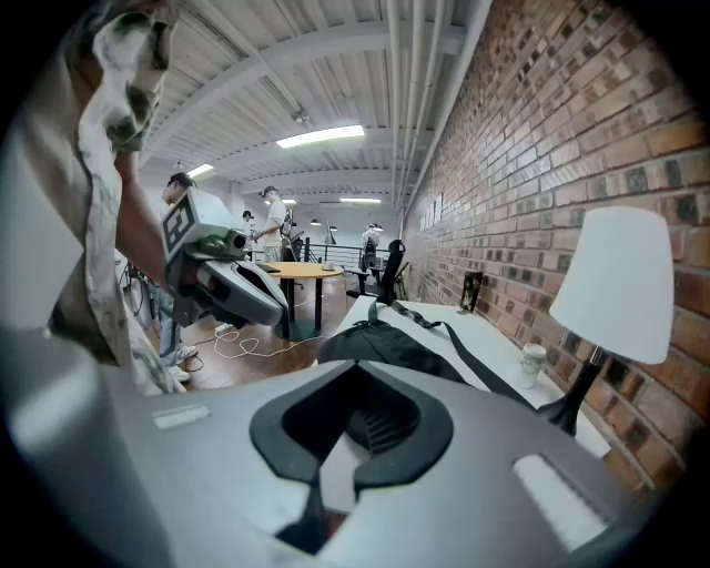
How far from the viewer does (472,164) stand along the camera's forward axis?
2.617 ft

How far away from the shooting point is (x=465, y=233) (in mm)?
940

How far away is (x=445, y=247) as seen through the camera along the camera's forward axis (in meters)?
1.325

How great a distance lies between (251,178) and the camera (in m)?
4.223

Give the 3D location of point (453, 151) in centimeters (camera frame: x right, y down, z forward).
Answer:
(81.3, -109.5, 110.2)

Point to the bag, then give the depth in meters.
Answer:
(388, 344), 0.347 meters

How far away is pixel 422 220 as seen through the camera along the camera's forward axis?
251.9 centimetres

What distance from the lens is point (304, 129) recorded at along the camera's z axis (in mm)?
2189

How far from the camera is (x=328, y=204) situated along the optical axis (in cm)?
473.8

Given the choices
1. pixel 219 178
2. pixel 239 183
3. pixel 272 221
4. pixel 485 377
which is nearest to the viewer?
pixel 485 377

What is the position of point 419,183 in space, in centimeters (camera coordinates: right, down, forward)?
(125.1, -193.8, 297.9)

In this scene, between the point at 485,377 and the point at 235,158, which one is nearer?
the point at 485,377

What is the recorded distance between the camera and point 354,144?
8.166 ft

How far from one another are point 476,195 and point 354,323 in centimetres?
96.0

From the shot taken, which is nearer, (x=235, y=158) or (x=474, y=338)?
(x=474, y=338)

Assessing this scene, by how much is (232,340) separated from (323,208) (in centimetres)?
438.5

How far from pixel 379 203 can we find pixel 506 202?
4348mm

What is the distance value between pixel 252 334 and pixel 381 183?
4.041 m
